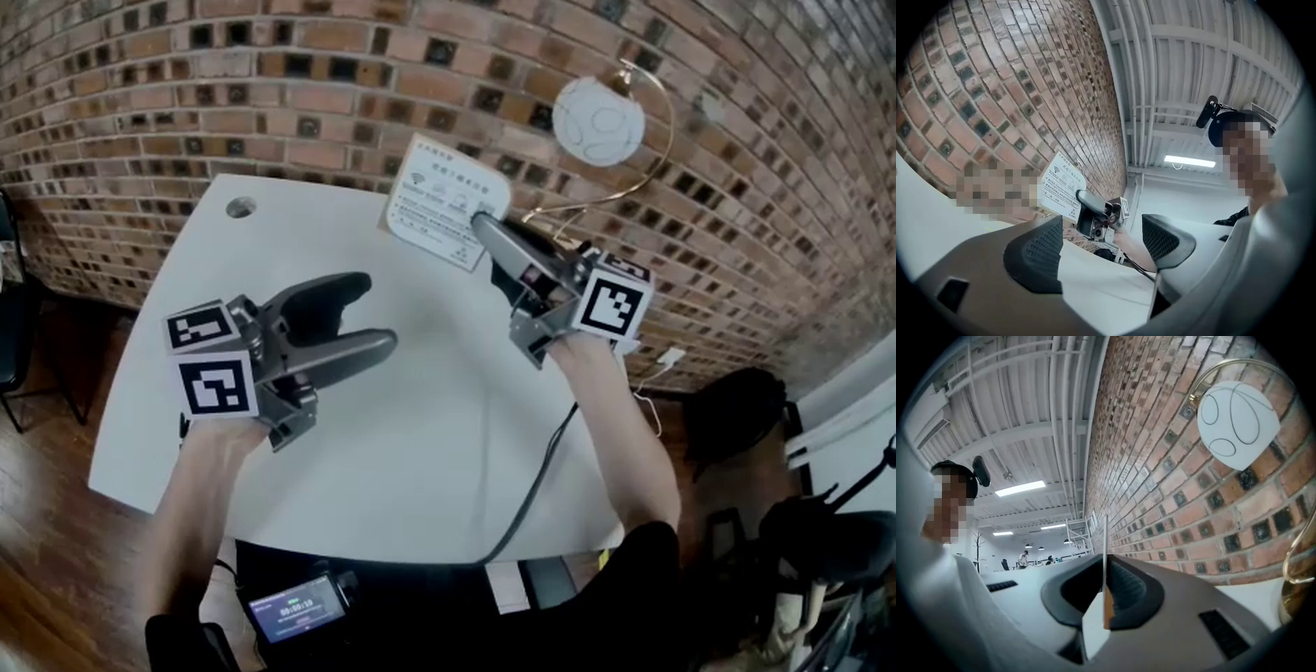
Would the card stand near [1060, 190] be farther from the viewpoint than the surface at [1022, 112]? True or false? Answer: false
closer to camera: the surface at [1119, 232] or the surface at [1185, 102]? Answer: the surface at [1119, 232]
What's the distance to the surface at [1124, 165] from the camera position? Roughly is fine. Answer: 2440 mm
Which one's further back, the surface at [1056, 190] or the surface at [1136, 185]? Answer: the surface at [1136, 185]
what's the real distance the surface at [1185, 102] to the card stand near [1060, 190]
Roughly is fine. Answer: 2292 mm
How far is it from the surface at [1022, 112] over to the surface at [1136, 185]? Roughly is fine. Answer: 3139 mm
